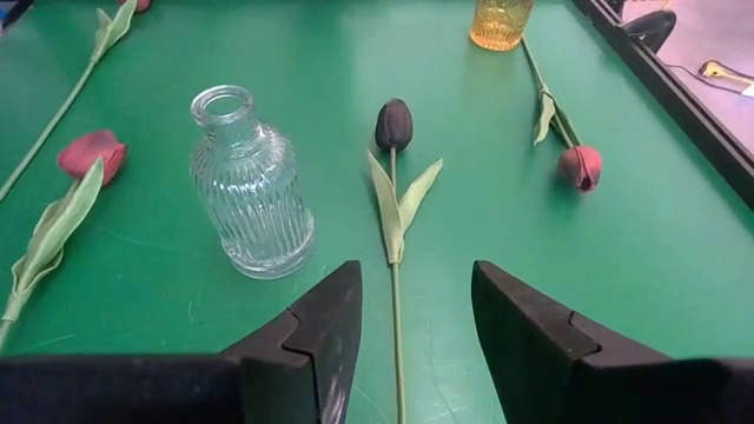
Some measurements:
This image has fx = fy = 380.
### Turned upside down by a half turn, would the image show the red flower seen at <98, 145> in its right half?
yes

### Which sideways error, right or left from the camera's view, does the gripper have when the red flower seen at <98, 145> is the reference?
right

